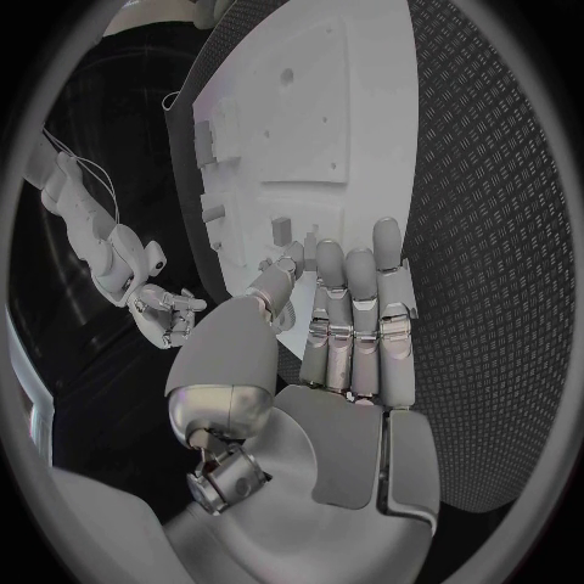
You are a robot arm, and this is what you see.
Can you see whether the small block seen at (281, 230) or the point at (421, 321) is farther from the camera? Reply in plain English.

It would be the small block seen at (281, 230).

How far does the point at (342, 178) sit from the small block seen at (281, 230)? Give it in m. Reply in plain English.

Around 0.072 m.

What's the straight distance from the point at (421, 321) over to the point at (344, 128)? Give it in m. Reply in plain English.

Close to 0.141 m.

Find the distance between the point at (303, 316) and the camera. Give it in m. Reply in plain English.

That's 0.230 m.

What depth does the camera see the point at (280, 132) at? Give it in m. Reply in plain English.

About 0.130 m from the camera.

